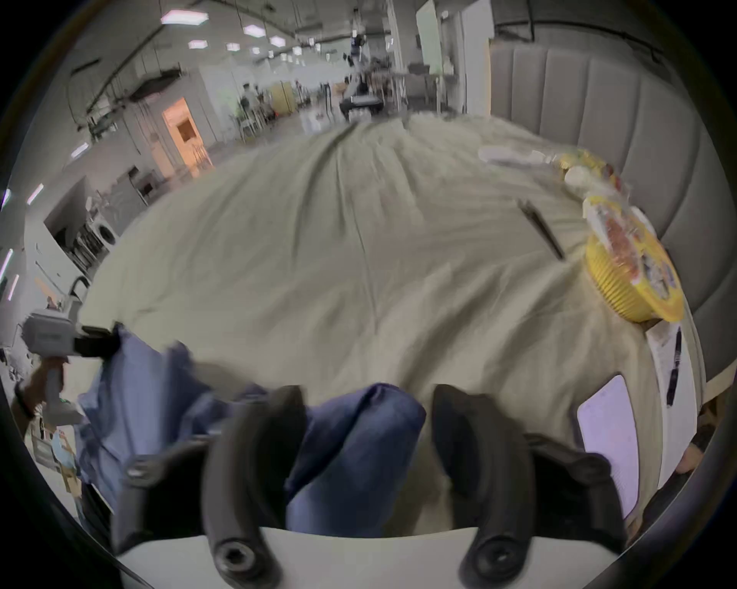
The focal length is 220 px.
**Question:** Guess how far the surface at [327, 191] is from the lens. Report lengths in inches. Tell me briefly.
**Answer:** From where the picture was taken, the surface at [327, 191] is about 11.6in away.

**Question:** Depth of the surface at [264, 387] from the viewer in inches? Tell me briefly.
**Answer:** The surface at [264, 387] has a depth from the camera of 5.8in.

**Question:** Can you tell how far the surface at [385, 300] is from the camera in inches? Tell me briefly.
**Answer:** From where the picture was taken, the surface at [385, 300] is about 6.9in away.

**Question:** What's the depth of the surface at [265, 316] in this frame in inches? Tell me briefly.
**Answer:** The z-distance from the camera to the surface at [265, 316] is 7.2in.

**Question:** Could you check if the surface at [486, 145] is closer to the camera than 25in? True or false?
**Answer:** True.

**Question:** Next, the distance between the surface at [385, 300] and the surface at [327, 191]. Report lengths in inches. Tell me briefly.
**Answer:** The segment joining the surface at [385, 300] and the surface at [327, 191] has a length of 8.2in.

